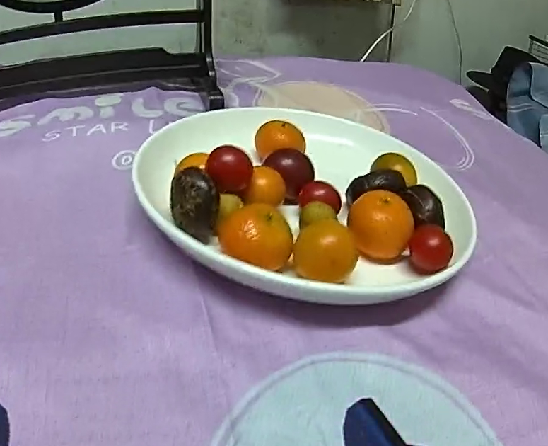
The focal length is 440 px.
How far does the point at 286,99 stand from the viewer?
20.01 inches

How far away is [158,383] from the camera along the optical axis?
19.5 cm

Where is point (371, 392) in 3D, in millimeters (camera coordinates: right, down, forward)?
(53, 84, 208)

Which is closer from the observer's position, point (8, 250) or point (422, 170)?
point (8, 250)

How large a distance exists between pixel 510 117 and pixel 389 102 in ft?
2.479

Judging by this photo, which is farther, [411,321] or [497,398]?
[411,321]

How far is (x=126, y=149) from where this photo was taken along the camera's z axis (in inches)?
14.95

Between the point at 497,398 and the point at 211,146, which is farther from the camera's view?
the point at 211,146

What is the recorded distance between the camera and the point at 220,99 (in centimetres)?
47.4

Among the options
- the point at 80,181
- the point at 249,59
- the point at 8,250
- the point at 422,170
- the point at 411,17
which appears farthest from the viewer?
the point at 411,17

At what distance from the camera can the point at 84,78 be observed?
46.8cm

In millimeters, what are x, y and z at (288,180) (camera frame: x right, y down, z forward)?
(11, -30, 312)

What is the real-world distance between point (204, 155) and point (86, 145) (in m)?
0.152

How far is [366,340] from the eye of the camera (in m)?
0.236

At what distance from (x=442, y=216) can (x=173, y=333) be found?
19.6 centimetres

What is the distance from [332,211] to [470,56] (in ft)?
4.407

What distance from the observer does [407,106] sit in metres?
0.541

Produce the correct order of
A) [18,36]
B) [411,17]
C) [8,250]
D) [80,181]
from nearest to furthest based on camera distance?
[8,250]
[80,181]
[18,36]
[411,17]

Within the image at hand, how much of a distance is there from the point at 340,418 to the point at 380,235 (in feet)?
0.388

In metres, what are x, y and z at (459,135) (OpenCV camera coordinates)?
(0.234, -0.111, 0.500)

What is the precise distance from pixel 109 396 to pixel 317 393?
10.2 centimetres

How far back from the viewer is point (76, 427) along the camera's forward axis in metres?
0.166

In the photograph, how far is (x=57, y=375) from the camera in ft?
0.610
